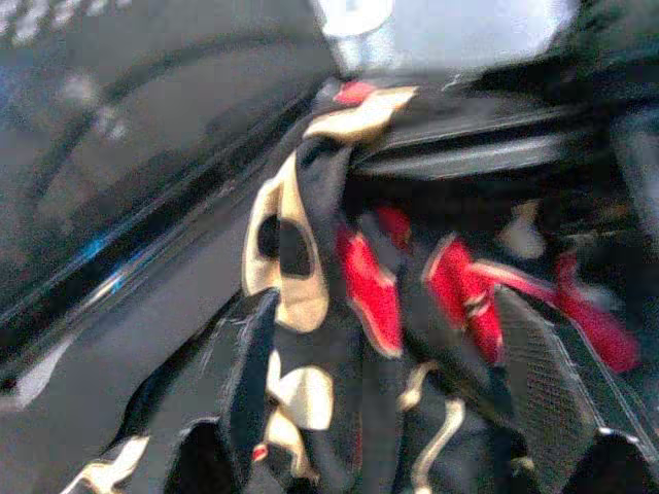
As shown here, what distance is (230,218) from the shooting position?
0.32 metres

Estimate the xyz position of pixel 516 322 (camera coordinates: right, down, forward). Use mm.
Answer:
(42, 18, 96)

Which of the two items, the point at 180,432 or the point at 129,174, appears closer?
the point at 180,432

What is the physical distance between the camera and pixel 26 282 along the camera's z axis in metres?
0.26

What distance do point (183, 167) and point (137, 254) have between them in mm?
76

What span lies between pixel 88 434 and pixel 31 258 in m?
0.12

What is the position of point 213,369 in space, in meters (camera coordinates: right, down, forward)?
(-0.021, 0.022, 0.075)

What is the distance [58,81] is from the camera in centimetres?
26.1

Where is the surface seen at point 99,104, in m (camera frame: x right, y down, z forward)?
(-0.154, -0.093, 0.278)

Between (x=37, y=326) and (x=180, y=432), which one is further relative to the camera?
(x=37, y=326)

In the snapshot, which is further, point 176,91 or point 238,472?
point 176,91

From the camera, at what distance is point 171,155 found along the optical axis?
0.31m

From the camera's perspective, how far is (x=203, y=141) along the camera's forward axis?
12.88 inches

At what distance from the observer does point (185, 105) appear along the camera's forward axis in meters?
0.32

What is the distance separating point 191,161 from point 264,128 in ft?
0.23

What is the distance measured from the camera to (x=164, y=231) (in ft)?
0.98

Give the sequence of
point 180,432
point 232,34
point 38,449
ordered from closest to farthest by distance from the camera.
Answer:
1. point 180,432
2. point 38,449
3. point 232,34

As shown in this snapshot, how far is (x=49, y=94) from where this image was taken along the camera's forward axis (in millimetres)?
259

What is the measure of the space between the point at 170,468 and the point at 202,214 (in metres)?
0.27

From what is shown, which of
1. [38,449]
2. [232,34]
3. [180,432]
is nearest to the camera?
[180,432]

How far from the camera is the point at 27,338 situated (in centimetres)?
25.5

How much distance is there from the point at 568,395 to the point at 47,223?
0.30 m
